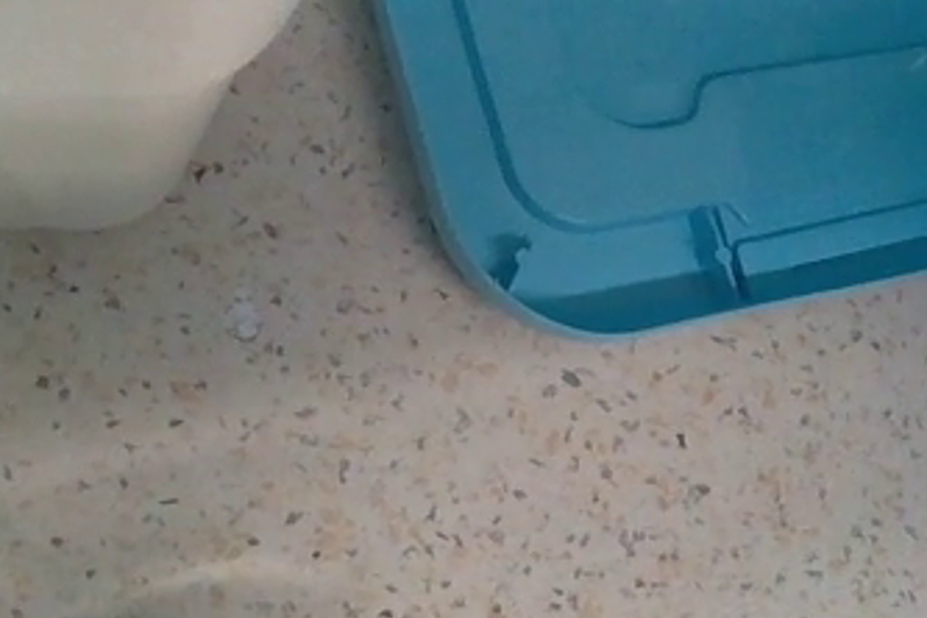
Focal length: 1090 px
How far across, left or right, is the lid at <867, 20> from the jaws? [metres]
0.103 m to the right
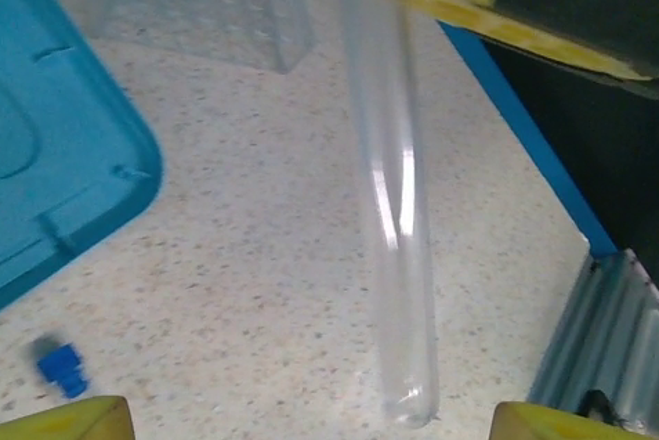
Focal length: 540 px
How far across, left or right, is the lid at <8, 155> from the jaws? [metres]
0.135 m to the left
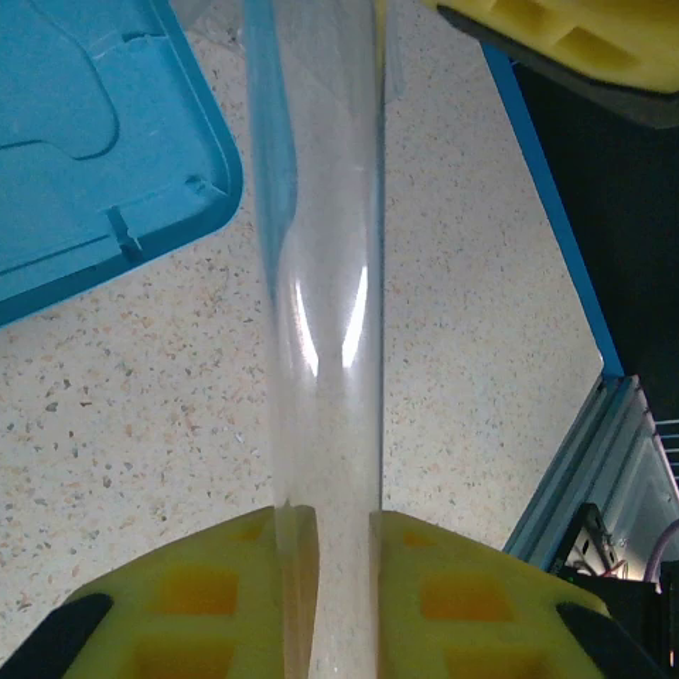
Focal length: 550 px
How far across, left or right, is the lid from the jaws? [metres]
0.106 m to the left
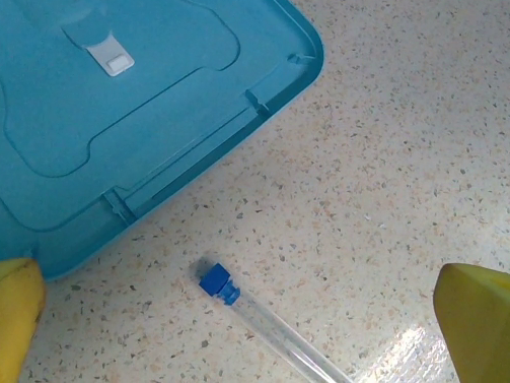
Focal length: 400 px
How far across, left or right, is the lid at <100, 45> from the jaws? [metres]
0.090 m to the left
